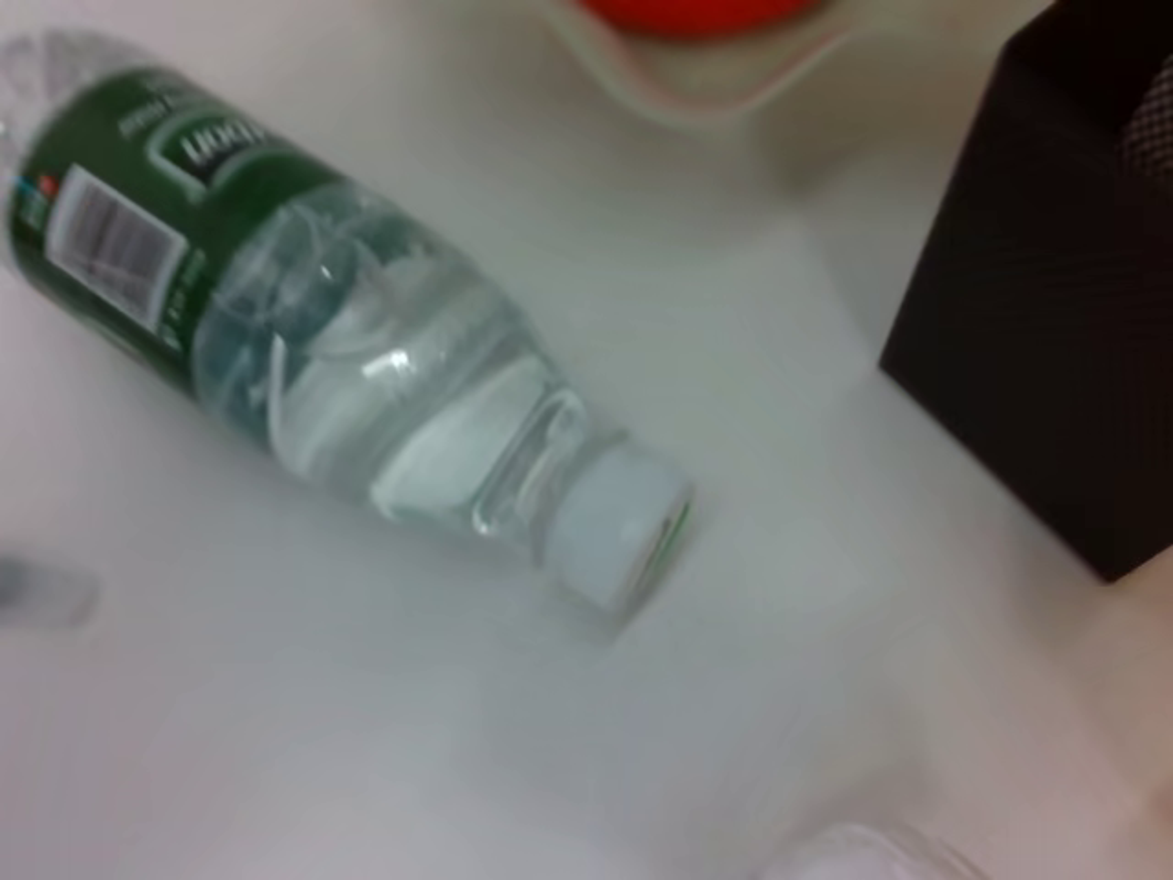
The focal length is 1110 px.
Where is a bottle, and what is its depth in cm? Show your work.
Pixel: (319, 321)
Edge pixels: (239, 432), (399, 211)
Size in pixels = √((399 − 239)² + (432 − 211)²) = 273 px
Real size ≈ 5.7 cm
Distance = focal length × real size / size in pixels = 1110 × 5.7 / 273 = 23.2 cm
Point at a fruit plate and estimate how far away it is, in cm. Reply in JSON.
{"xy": [679, 83], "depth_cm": 29.4}
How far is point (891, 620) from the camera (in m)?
0.247
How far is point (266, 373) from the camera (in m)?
0.221
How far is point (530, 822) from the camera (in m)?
0.239
